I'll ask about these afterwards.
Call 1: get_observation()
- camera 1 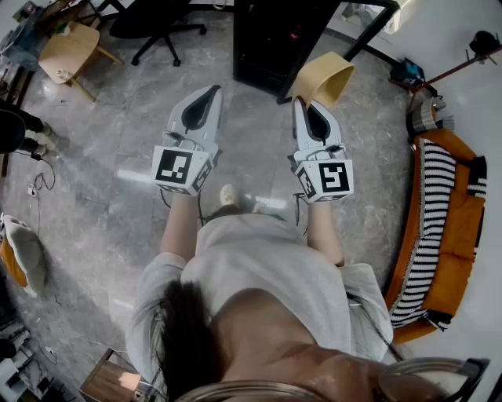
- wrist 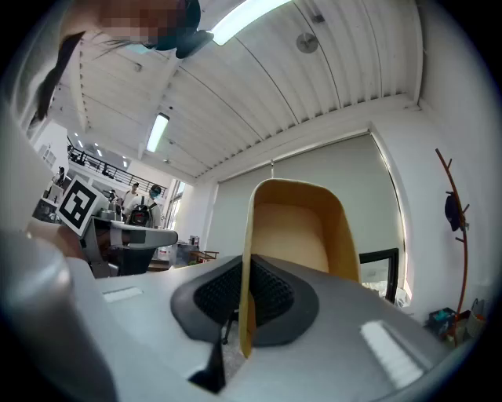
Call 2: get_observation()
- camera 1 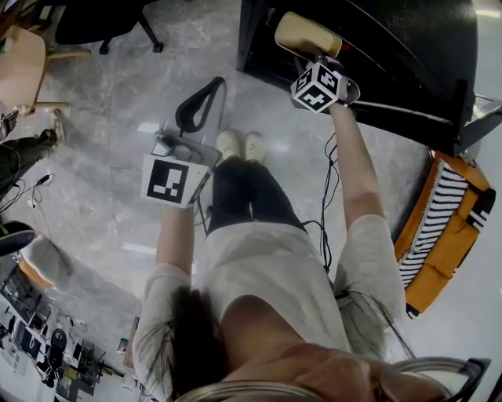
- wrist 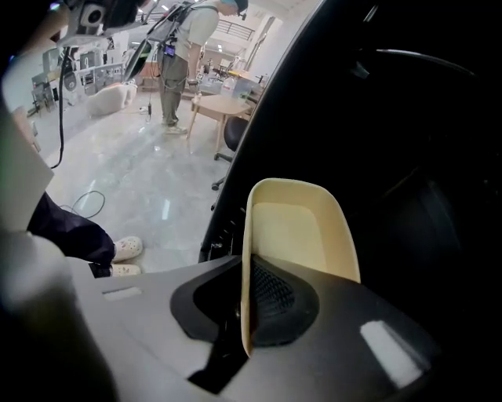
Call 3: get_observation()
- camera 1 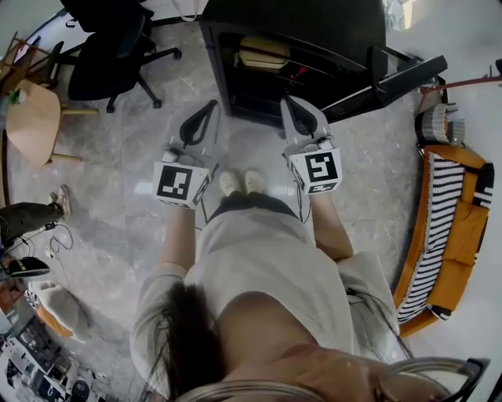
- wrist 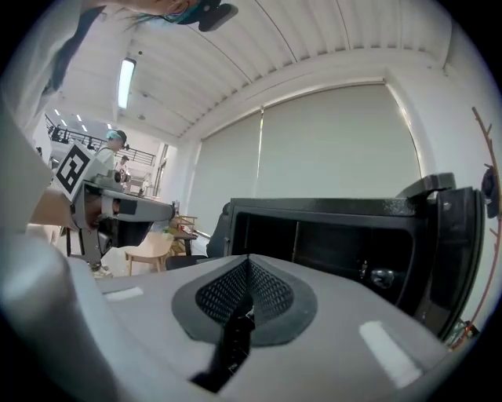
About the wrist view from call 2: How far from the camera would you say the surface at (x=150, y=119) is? 1.19 metres
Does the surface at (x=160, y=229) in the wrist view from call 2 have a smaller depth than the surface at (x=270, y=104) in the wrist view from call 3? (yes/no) Yes
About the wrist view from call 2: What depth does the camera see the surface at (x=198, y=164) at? 1.04 metres
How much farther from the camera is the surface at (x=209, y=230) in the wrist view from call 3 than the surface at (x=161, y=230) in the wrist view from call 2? 1.28 metres
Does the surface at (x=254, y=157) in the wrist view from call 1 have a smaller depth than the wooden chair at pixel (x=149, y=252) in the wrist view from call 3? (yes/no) No
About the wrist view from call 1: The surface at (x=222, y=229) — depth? 2.52 metres
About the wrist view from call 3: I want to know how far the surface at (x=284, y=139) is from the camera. 1.30 metres
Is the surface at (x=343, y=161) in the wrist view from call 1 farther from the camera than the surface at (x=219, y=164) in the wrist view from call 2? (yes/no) Yes
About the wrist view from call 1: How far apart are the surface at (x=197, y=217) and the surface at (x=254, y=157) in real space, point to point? 2.19 metres
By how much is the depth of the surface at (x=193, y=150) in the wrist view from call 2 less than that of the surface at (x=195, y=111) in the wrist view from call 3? 0.92 metres
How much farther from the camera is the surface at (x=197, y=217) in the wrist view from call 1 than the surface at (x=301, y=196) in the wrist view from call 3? 1.98 metres
